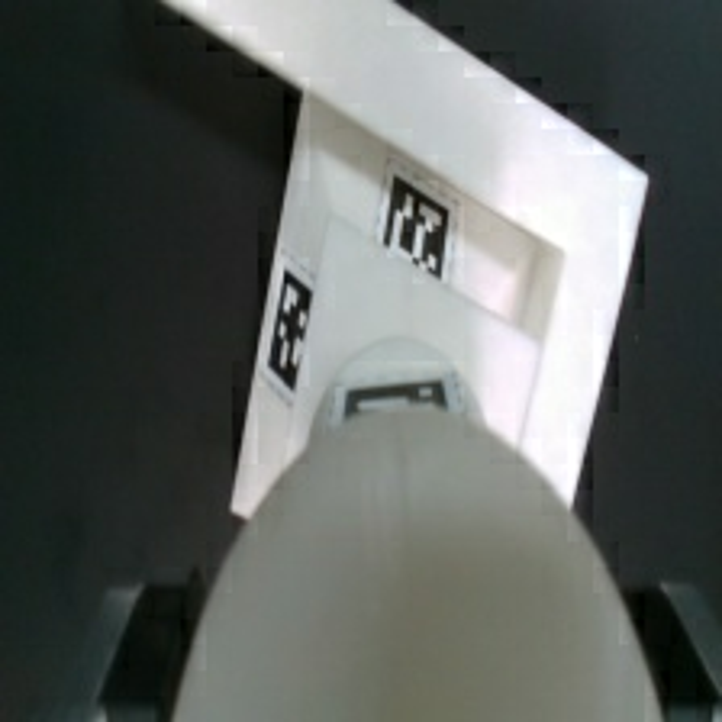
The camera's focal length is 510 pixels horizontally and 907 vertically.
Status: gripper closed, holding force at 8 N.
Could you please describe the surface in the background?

A plain, very dark surface

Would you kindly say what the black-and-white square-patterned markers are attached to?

The pale, whitish parts

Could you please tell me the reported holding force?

The reported holding force is 8 N.

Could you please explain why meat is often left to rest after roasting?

Resting helps the meat keep more of its juices when it is sliced.

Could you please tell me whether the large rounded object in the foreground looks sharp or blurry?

Blurry

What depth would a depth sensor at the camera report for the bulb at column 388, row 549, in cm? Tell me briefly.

6.3 cm.

